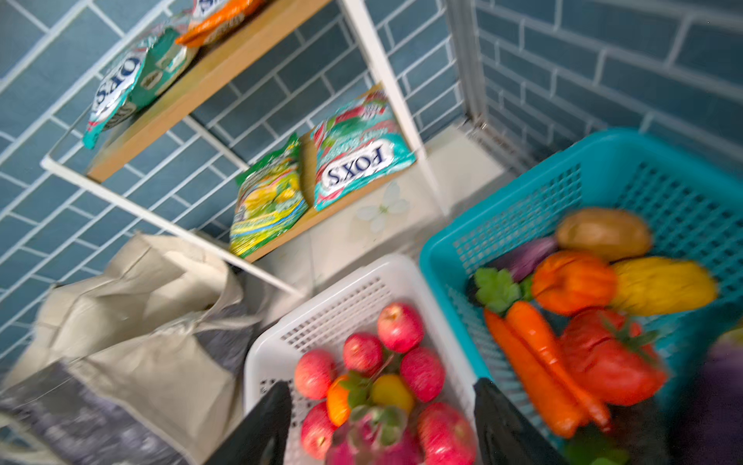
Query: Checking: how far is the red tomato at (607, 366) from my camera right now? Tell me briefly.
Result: It's 0.219 metres away.
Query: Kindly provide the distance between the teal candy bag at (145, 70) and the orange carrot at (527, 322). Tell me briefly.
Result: Close to 0.445 metres.
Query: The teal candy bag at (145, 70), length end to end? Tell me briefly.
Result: Around 0.135 metres, longest side.
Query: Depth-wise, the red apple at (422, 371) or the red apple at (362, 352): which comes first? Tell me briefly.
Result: Going with the red apple at (422, 371).
